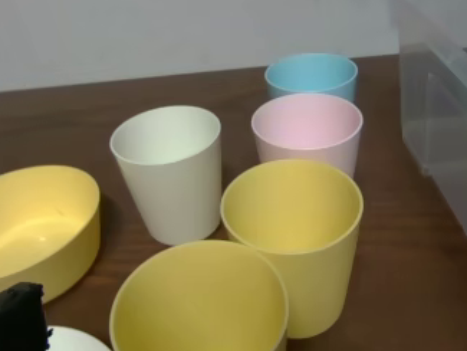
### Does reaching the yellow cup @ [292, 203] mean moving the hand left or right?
right

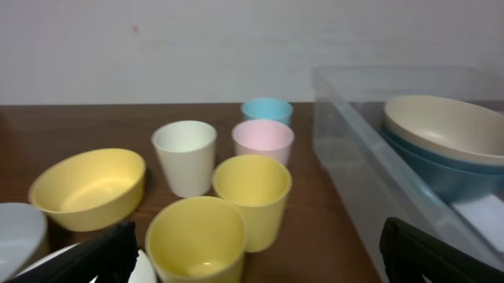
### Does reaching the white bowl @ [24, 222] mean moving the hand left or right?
left

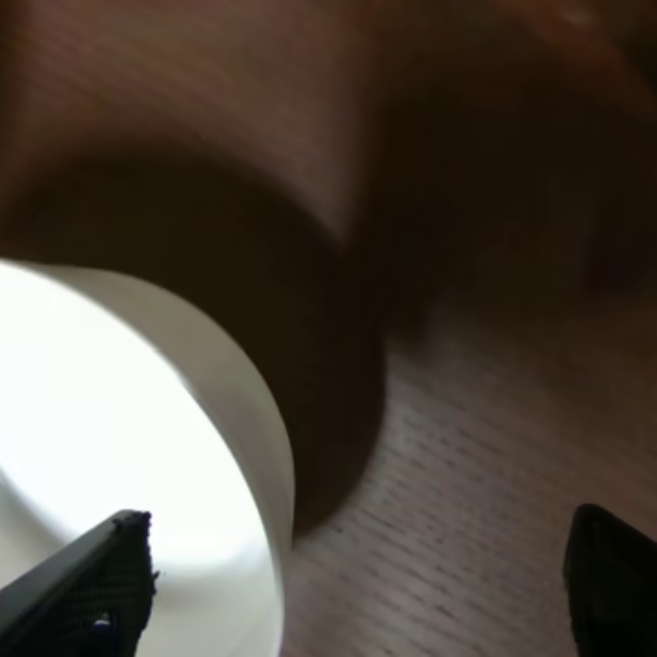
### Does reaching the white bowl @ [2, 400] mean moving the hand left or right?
left

